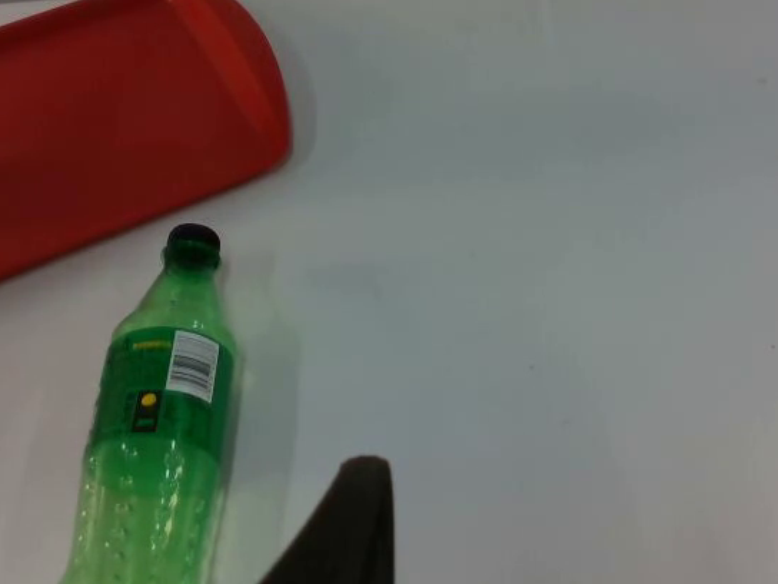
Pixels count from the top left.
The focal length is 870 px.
I'm curious how wide the black cap at pixel <192, 245> is. [cm]
2.8
Determine whether the black cap at pixel <192, 245> or the bottle is closer to the camera.
bottle
